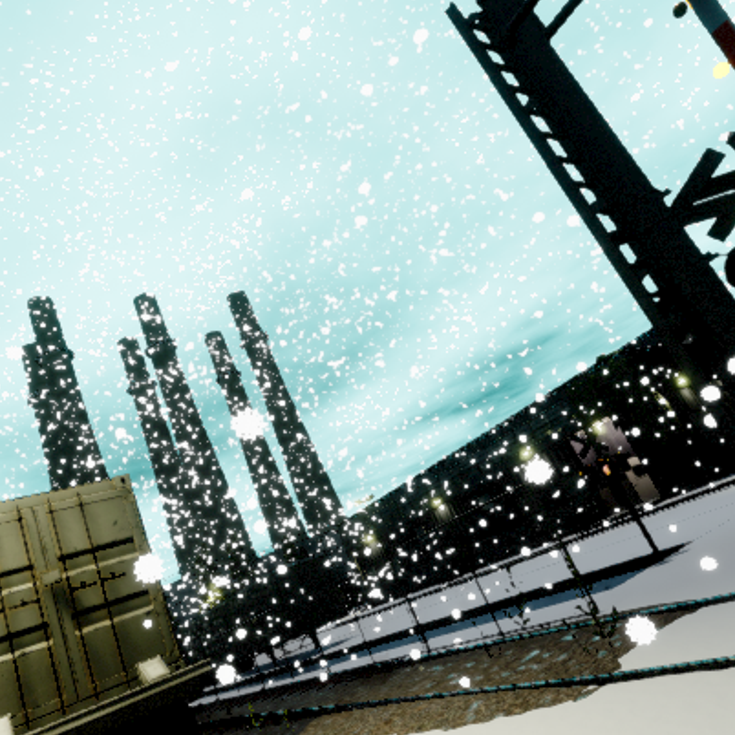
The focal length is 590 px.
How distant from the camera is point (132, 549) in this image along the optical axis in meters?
7.29

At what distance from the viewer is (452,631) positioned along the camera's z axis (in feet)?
56.3

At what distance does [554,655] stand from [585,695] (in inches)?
72.1

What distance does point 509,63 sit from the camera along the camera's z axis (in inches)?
395

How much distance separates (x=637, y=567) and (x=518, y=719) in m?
9.33

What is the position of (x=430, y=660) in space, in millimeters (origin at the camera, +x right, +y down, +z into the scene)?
(1019, 4989, 9708)

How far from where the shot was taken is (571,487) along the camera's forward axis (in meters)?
36.2

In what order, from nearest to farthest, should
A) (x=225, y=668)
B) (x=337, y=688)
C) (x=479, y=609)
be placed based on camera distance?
(x=225, y=668)
(x=337, y=688)
(x=479, y=609)

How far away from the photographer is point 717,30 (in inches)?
353

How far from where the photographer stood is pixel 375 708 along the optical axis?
747 centimetres

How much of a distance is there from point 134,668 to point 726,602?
664 cm

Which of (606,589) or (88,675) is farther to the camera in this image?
(606,589)

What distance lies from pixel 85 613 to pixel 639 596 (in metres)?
7.55

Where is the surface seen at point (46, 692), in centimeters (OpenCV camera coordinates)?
(-362, 366, 594)

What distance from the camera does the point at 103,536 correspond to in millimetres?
7145

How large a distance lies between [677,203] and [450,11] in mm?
4588

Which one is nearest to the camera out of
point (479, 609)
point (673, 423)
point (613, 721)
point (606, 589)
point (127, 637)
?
point (613, 721)

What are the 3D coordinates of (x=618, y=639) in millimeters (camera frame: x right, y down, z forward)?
(2692, 2988, 6519)

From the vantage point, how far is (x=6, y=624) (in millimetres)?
6014

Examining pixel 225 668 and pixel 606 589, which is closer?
pixel 225 668

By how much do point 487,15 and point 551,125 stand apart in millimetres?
1938

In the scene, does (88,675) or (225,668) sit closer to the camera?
(225,668)

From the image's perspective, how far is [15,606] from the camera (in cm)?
617
